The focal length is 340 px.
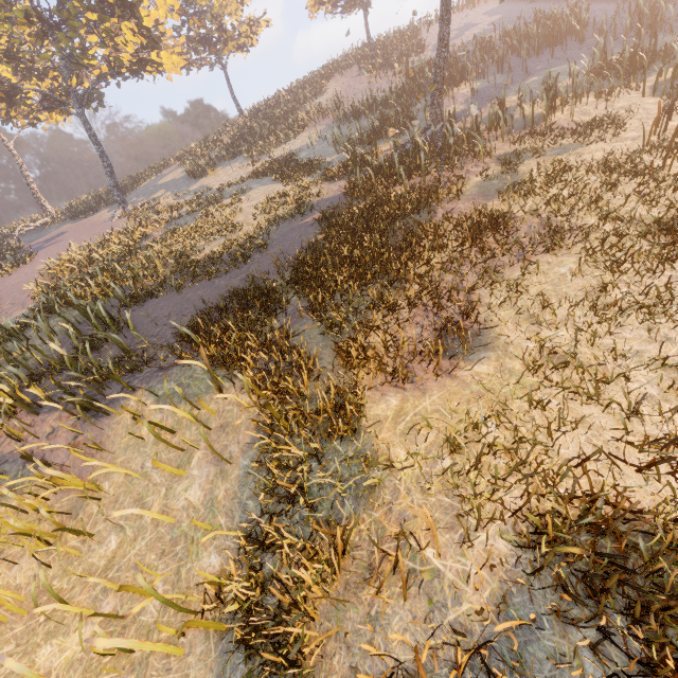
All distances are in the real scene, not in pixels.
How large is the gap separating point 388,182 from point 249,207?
7.84 m

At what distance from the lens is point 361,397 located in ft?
17.4

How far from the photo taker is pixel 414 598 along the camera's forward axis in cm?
310

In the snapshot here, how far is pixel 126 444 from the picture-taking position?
263 inches

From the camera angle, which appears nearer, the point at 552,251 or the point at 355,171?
the point at 552,251

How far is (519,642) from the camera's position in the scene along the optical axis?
271cm

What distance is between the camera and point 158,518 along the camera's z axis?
5125 millimetres

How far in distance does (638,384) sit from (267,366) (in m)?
5.70

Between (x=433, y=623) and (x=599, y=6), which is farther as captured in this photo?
(x=599, y=6)

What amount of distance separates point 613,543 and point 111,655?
19.5 ft

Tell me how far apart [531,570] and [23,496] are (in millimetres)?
8594

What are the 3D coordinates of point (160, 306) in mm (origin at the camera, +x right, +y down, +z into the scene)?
(-5525, -1000, 10492)

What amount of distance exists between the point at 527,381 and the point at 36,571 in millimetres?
8280

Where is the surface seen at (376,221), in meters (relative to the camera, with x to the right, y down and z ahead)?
(1.13, -3.51, 10.16)

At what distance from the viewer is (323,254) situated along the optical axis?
376 inches

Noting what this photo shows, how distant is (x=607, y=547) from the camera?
2.81 metres

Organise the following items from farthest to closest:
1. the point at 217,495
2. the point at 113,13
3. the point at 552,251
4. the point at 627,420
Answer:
1. the point at 113,13
2. the point at 552,251
3. the point at 217,495
4. the point at 627,420

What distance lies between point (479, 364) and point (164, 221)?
2072 cm

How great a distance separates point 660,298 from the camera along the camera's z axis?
5.24m

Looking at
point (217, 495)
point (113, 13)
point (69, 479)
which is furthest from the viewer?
point (113, 13)

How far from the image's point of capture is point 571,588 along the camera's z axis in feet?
9.09

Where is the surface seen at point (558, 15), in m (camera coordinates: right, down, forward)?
(12.60, -18.56, 19.44)
